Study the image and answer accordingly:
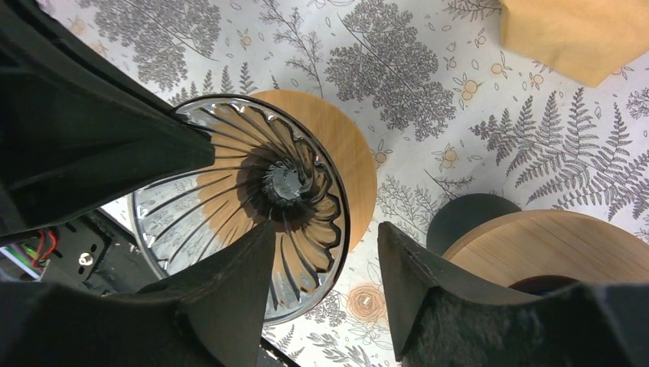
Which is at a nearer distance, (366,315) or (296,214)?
(296,214)

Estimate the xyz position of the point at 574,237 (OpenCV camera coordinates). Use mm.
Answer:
(114, 23, 151)

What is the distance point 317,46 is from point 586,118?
232mm

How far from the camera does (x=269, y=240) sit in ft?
0.423

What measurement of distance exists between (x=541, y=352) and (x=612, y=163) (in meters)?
0.314

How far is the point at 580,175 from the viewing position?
0.276 meters

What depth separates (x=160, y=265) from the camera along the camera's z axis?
171mm

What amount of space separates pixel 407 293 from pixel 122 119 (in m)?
0.119

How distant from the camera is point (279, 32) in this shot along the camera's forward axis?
0.296 m

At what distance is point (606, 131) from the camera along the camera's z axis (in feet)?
0.875

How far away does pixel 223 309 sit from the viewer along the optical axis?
75 mm

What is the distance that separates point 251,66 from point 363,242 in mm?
196

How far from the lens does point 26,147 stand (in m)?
0.115

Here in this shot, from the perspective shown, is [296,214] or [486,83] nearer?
[296,214]

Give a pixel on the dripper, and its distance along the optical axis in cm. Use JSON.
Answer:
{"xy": [229, 199], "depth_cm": 20.3}

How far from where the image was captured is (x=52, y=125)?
0.114 m

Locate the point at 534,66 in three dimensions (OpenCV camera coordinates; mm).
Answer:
(168, -99, 267)

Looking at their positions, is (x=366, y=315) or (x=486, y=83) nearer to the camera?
(x=486, y=83)
